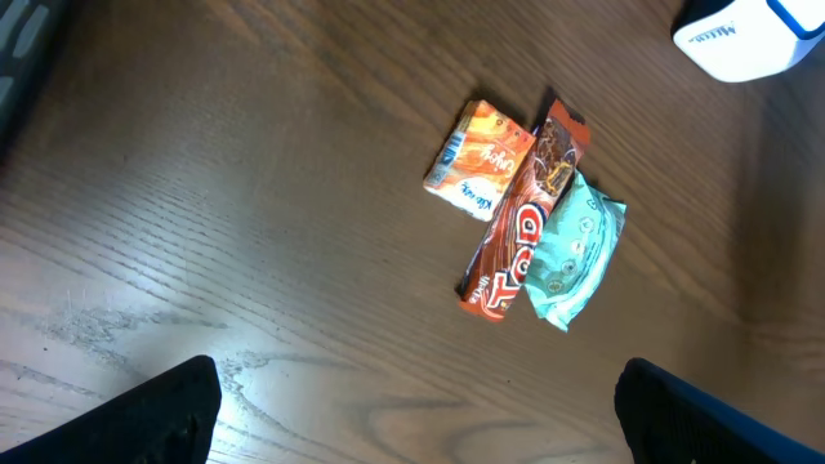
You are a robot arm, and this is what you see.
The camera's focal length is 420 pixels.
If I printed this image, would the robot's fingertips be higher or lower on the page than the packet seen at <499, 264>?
lower

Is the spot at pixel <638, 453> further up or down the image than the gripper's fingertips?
down

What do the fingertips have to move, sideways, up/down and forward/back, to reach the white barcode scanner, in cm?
right: 25 cm; up: 7 cm; forward: 28 cm

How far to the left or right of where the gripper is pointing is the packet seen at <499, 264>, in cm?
right: 7 cm

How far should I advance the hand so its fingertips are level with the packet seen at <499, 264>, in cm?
approx. 22 cm

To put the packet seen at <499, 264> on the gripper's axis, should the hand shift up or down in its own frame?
down

